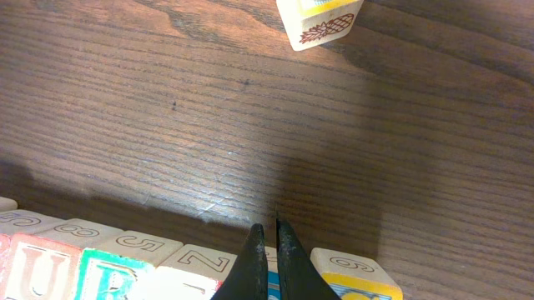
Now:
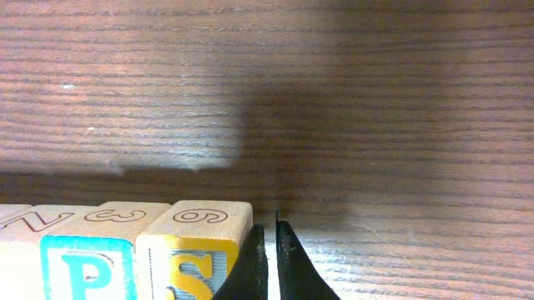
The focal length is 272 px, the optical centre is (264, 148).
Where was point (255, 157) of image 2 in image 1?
[368, 240]
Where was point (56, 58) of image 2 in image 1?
[228, 131]
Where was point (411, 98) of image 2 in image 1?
[498, 221]
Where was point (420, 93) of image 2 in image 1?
[505, 218]
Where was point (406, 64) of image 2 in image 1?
[496, 194]
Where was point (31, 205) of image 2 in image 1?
[170, 240]
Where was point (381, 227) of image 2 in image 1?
out of view
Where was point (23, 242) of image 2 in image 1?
[206, 276]
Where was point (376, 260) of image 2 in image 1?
out of view
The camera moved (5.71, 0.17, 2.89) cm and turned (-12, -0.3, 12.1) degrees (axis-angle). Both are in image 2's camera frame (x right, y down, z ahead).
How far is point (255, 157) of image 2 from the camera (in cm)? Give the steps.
In image 1: (368, 240)
Lens distortion: small
Without the rotation = (368, 240) rotated by (12, 0.3, -12.1) degrees = (376, 158)
Disparity in x = 376 - 255 = 121 px
Pixels from centre = 376 - 264 = 112 px
Depth = (focal length · move right - pixels from centre · move ahead) / disparity = (272 · 5.71 - 112 · 2.89) / 121 = (1553.12 - 323.68) / 121 = 1229.44 / 121 = 10.2 cm
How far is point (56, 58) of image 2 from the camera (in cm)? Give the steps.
In image 1: (228, 131)
Lens distortion: small
Without the rotation = (228, 131) rotated by (12, 0.3, -12.1) degrees = (219, 81)
Disparity in x = 219 - 56 = 163 px
Pixels from centre = 219 - 264 = -45 px
Depth = (focal length · move right - pixels from centre · move ahead) / disparity = (272 · 5.71 - (-45) · 2.89) / 163 = (1553.12 - (-130.05)) / 163 = 1683.17 / 163 = 10.3 cm
